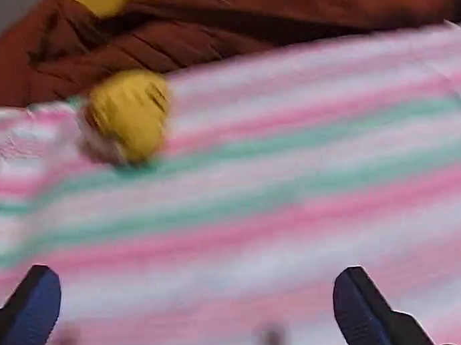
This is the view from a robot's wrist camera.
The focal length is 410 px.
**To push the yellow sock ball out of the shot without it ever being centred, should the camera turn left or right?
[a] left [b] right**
b

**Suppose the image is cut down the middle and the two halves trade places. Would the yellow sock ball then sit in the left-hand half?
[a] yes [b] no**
b

